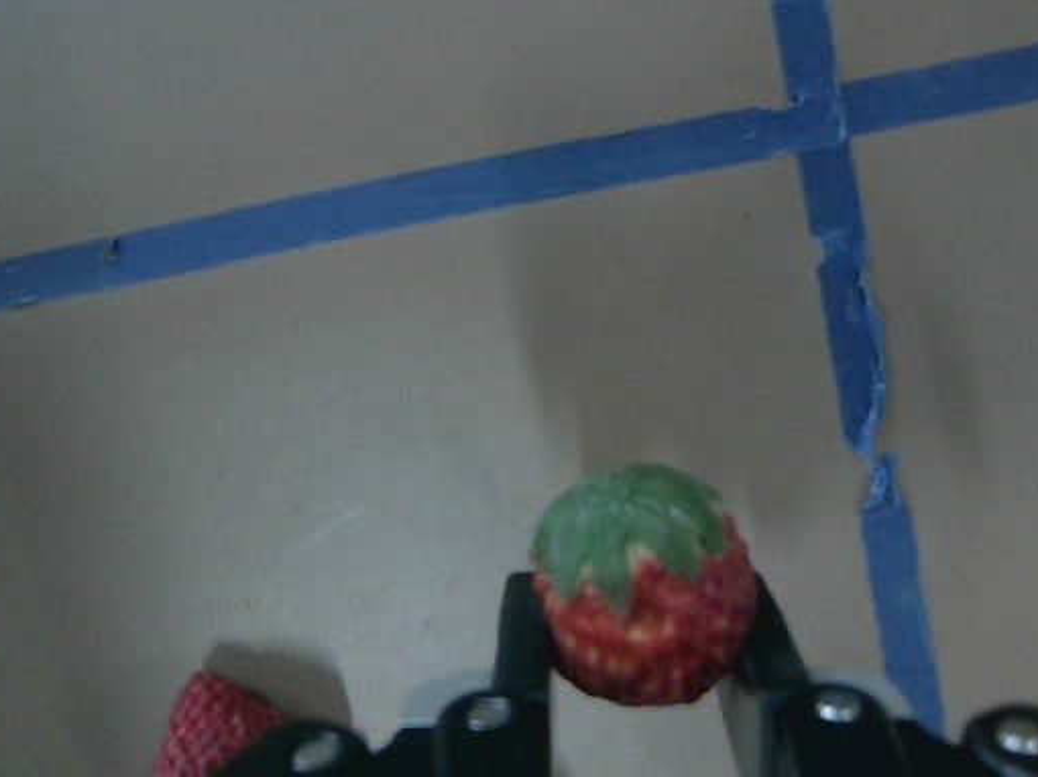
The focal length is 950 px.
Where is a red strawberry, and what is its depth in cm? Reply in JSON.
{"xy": [644, 578], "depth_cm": 12.9}
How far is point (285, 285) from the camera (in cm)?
18.4
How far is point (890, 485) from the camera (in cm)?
17.7
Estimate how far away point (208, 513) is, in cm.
18.9
